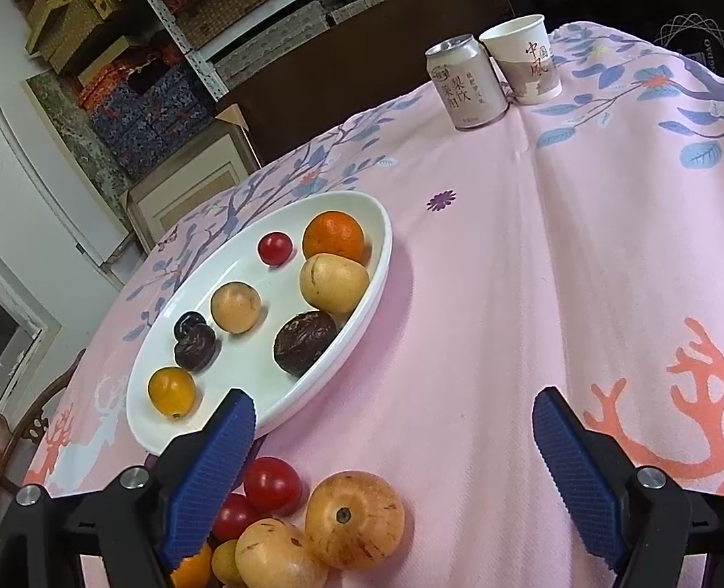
- Tell which is farther away: the spot at pixel (198, 494) or the spot at pixel (669, 448). Tell me briefly.
- Looks like the spot at pixel (669, 448).
- I want to know how far the spot at pixel (272, 441) is from the camera. Answer in cm. A rough figure will do. Tell me briefly.
- 23 centimetres, roughly.
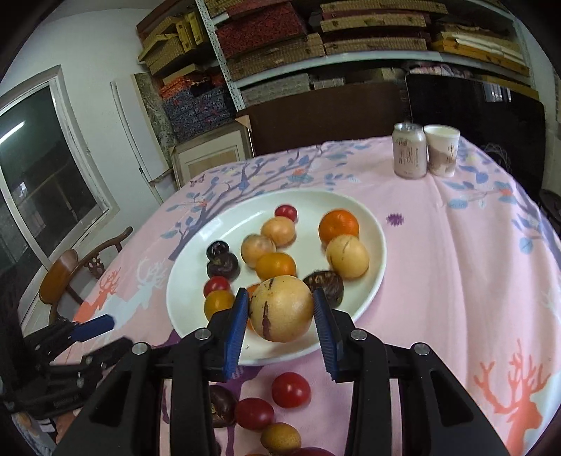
- Tell which is farther away: the spot at pixel (366, 237) or the spot at pixel (223, 112). Tell me briefly.
- Looks like the spot at pixel (223, 112).
- I want to know how far the spot at pixel (329, 296) is from the camera. Answer in cm. A rough figure will do. Tell me briefly.
- 18 centimetres, roughly.
